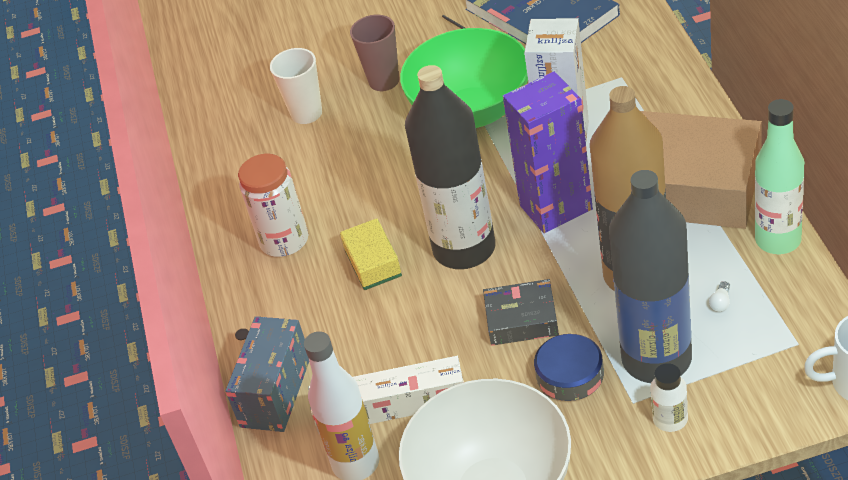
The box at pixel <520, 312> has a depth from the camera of 1.95 meters.
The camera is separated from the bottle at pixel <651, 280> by 1.73 meters.
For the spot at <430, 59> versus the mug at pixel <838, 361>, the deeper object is the spot at <430, 59>.
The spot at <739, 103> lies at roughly 3.04 meters from the camera.
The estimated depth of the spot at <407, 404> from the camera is 1.88 meters.
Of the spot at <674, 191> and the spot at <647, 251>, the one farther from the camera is the spot at <674, 191>.
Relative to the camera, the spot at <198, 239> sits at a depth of 2.17 meters.
